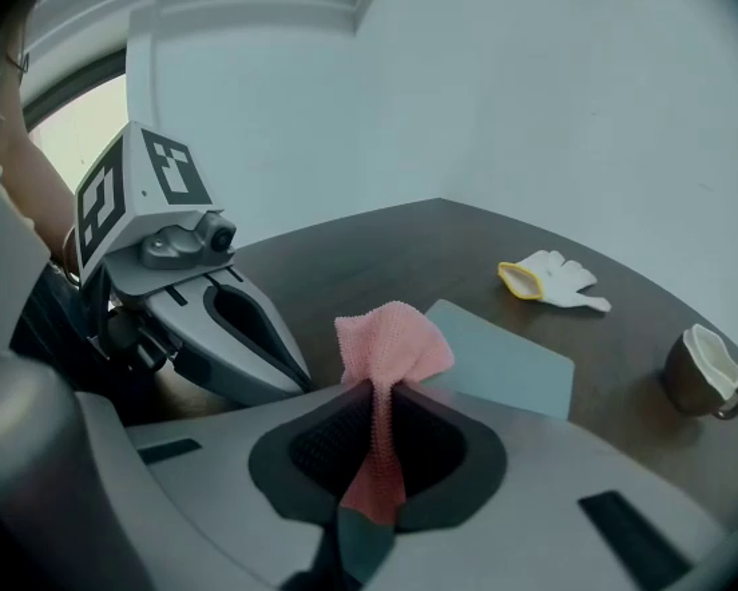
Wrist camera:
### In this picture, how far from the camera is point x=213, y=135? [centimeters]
34.1

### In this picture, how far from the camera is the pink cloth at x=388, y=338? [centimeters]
11.4

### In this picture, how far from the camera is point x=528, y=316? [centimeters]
20.3

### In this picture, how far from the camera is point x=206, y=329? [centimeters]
9.3

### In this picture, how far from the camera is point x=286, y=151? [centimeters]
41.7

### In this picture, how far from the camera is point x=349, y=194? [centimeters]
53.5

